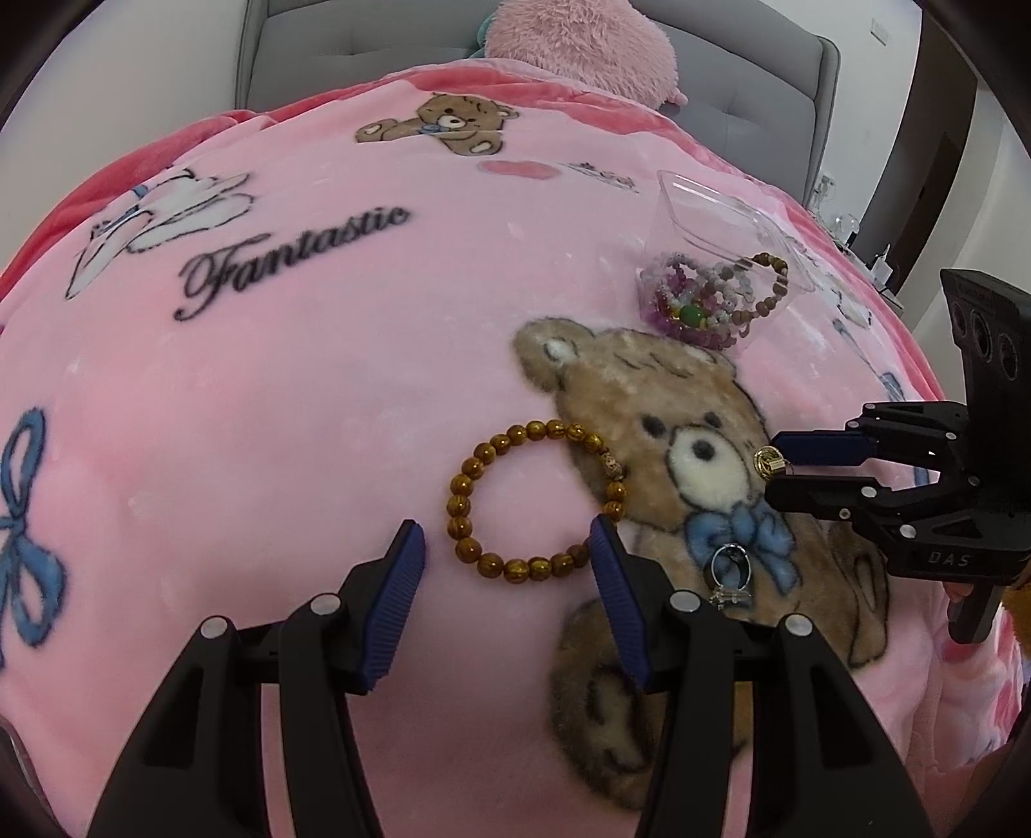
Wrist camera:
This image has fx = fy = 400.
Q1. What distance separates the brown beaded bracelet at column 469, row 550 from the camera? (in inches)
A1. ~4.5 inches

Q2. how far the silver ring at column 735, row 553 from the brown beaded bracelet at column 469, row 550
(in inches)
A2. ~4.0 inches

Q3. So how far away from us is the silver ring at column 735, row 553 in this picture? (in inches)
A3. ~5.2 inches

